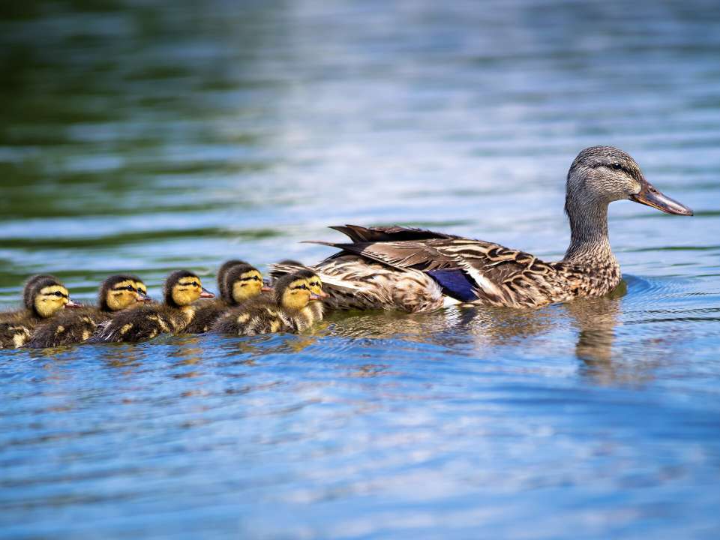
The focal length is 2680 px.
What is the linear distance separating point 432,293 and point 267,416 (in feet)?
15.4

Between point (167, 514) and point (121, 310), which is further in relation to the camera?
point (121, 310)

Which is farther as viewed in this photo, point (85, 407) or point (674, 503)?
point (85, 407)

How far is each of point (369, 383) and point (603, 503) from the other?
3.33m

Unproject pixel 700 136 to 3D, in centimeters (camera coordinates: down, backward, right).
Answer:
(-151, -3016, 383)

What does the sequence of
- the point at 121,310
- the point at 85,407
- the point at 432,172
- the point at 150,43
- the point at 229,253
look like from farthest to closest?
the point at 150,43 → the point at 432,172 → the point at 229,253 → the point at 121,310 → the point at 85,407

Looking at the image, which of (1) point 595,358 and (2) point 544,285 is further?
(2) point 544,285

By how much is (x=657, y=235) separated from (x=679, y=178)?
3616 millimetres

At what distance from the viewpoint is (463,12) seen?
58.7m

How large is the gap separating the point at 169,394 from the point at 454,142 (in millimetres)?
18813

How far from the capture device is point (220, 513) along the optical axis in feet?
32.6

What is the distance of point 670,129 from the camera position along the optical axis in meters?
31.3

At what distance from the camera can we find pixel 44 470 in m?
11.0

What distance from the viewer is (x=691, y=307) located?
16094 millimetres

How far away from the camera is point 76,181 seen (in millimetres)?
29890

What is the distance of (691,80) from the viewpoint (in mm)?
37689

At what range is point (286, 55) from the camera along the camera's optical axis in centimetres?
4912

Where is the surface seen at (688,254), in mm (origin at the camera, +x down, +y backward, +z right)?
(-115, -20063, 2460)

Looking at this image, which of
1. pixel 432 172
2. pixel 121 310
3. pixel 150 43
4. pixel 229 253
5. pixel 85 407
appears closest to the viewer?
pixel 85 407

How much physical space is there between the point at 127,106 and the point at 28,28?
19242 millimetres

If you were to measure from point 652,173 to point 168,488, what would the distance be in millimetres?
16499

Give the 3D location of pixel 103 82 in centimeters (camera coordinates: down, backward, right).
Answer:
(-312, -4459, -427)

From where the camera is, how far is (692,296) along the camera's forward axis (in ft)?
55.1
